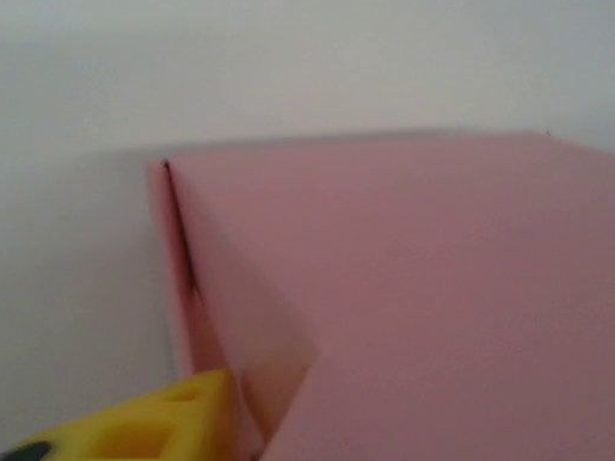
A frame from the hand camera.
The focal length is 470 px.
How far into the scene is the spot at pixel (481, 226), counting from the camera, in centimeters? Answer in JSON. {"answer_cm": 10.9}
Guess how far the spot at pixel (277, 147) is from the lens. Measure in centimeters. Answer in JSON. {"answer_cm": 19.0}
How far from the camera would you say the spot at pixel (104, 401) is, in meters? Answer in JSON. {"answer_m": 0.143}
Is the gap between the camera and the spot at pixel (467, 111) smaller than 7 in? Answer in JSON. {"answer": false}
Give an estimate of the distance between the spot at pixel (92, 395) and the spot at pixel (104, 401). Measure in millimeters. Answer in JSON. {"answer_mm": 4}
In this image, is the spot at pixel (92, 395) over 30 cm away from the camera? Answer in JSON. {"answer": false}
